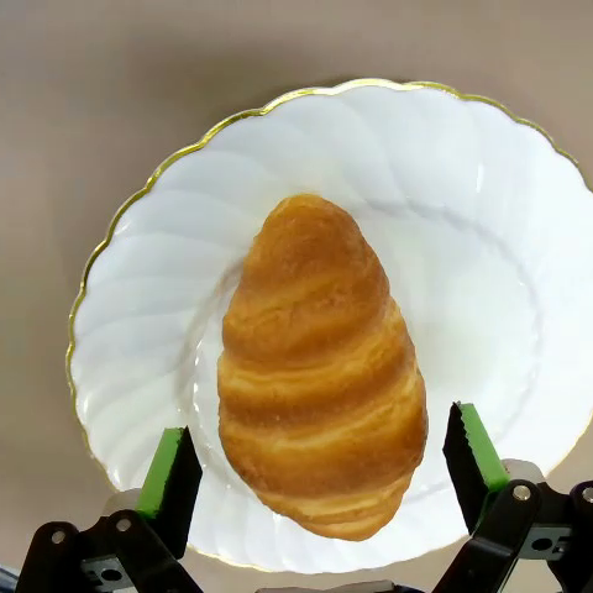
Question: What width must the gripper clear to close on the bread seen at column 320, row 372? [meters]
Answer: 0.061

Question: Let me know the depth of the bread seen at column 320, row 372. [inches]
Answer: 4.6

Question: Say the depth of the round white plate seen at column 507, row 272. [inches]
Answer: 5.7

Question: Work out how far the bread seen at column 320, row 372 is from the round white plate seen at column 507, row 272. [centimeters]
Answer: 8.0

